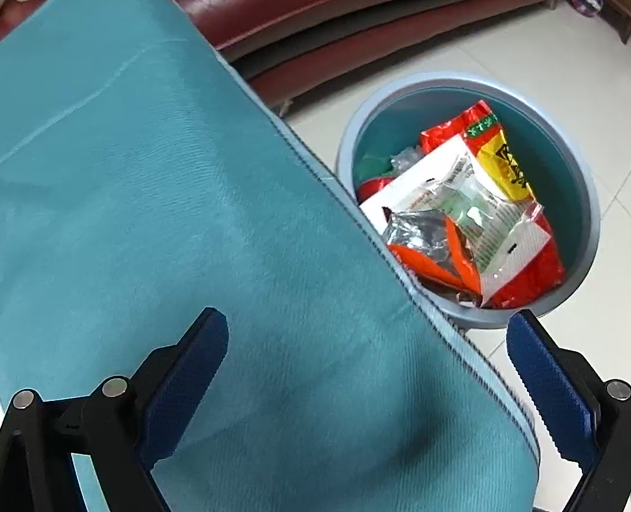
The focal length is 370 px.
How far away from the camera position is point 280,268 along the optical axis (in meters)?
0.162

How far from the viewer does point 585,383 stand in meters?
0.065

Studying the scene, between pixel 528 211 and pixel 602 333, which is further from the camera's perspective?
pixel 602 333

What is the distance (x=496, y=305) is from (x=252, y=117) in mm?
225

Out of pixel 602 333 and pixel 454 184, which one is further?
pixel 602 333

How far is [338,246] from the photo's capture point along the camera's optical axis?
0.576ft

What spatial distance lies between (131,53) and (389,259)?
0.748 ft

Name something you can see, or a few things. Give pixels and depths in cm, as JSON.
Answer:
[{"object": "teal tablecloth", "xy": [168, 210], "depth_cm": 17.5}, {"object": "teal-covered table", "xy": [138, 215], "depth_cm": 17.7}]

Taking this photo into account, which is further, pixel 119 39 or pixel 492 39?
pixel 492 39

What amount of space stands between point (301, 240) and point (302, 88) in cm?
58.1

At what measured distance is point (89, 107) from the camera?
206 mm

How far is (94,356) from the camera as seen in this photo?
156 millimetres

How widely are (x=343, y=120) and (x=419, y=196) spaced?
0.573 meters

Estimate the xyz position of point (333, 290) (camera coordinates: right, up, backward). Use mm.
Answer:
(8, -15, -162)

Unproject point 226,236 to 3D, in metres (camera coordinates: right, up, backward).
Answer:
(-0.041, 0.008, -0.164)

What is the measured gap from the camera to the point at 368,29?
1.969 feet

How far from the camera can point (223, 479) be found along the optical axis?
0.452ft

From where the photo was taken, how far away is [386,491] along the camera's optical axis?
13.4 cm
